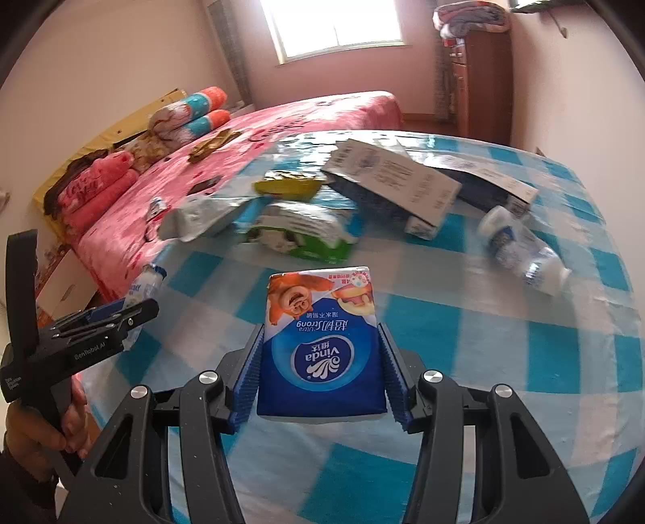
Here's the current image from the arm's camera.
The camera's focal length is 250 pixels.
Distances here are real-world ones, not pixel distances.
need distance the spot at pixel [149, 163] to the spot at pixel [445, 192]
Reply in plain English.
~214.0 cm
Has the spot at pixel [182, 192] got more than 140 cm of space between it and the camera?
no
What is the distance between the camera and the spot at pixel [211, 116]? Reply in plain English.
174.1 cm from the camera.
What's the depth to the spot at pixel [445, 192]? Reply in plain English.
Estimated at 19.2 cm.
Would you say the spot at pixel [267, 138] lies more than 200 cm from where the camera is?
no
